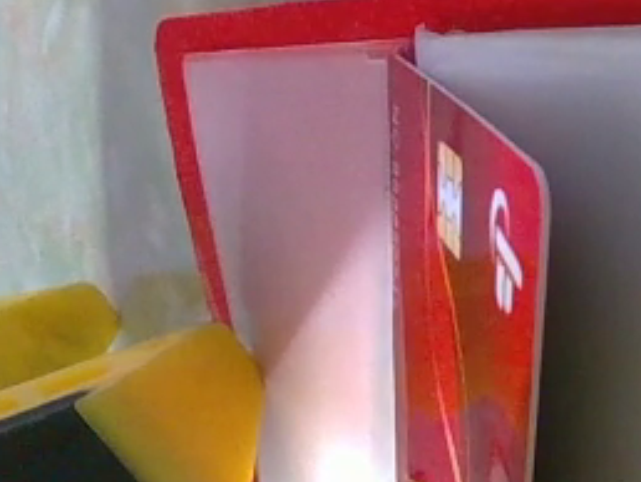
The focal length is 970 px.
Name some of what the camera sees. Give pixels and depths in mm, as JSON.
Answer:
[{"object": "red credit card", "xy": [475, 316], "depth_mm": 106}]

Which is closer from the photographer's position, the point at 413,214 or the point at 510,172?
the point at 510,172

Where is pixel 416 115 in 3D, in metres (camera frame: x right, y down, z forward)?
(0.012, -0.015, 0.118)

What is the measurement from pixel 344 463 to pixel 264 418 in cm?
2.7

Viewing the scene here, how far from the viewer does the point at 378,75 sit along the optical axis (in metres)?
0.128

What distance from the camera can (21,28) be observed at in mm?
319

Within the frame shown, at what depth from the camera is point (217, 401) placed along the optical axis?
16.0cm

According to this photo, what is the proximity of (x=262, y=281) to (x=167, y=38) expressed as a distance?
0.191ft

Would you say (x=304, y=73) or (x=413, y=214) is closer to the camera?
(x=413, y=214)

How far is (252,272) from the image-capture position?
0.178 meters

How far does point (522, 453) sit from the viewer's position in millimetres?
95

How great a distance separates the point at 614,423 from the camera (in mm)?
96

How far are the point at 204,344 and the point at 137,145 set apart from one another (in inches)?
3.09

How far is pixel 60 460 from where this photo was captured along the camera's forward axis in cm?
13.7

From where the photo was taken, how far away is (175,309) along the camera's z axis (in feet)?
0.731

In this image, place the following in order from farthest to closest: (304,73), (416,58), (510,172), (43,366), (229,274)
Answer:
(43,366) > (229,274) > (304,73) > (416,58) > (510,172)

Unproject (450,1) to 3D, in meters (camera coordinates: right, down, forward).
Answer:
(0.015, -0.028, 0.113)

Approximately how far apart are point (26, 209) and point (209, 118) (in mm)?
185
